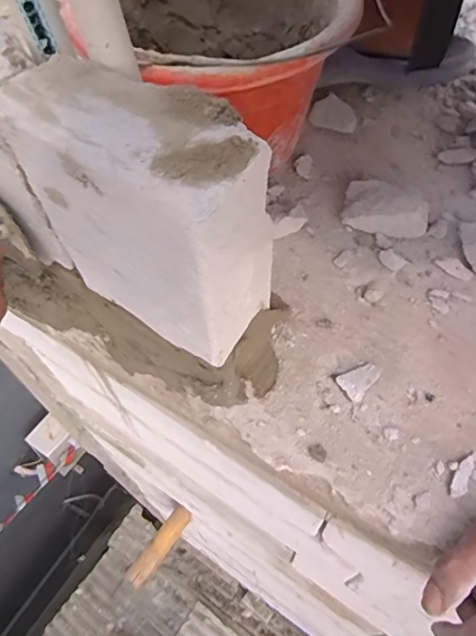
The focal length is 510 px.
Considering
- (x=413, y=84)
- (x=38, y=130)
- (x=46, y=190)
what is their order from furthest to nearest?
(x=413, y=84)
(x=46, y=190)
(x=38, y=130)

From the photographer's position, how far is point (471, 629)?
323 millimetres

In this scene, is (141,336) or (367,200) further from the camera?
(367,200)

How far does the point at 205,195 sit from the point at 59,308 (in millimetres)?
262

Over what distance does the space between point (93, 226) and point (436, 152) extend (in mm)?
388

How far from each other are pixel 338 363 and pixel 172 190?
0.758 feet

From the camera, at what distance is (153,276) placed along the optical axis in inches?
12.35

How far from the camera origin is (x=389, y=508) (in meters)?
0.359

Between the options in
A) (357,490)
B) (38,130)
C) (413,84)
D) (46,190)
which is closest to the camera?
(38,130)

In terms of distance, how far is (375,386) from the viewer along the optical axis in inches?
15.79

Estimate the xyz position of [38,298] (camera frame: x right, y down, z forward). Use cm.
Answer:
(-18.0, -1.8, 45.7)

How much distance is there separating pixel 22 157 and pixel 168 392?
0.213m

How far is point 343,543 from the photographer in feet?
1.841

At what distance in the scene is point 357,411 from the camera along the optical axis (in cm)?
39.4

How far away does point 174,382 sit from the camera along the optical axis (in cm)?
41.6

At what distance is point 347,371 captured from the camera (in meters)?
0.413

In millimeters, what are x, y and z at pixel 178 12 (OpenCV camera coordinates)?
(-61, -317, 524)

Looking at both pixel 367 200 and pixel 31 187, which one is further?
pixel 367 200

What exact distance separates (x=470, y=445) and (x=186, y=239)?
269mm

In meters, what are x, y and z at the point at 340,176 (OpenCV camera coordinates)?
(0.107, -0.148, 0.528)

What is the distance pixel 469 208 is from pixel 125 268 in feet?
1.133

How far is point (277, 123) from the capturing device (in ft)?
1.456

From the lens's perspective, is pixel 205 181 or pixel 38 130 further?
pixel 38 130
